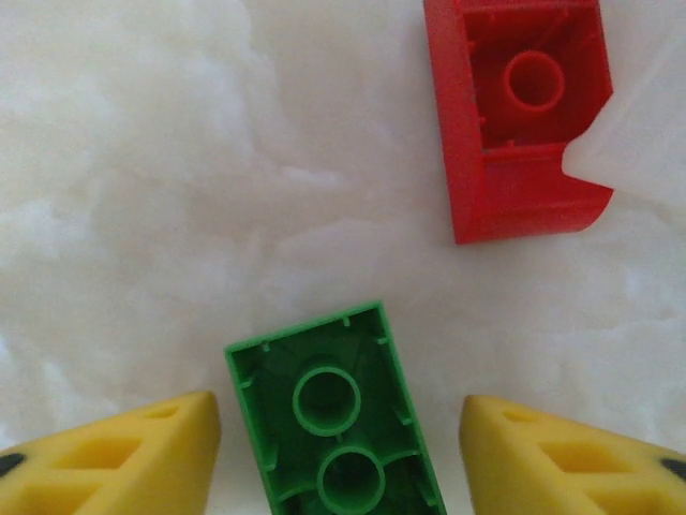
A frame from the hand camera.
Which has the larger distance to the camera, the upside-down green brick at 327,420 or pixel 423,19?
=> That would be pixel 423,19.
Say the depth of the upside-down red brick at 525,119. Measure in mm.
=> It's about 89 millimeters away.
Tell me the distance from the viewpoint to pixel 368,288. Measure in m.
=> The depth is 0.11 meters.
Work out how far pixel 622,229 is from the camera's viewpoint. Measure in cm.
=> The camera is 11 centimeters from pixel 622,229.
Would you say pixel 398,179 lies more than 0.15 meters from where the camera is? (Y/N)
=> N
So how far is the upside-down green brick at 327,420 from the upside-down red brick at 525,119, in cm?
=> ~8 centimeters
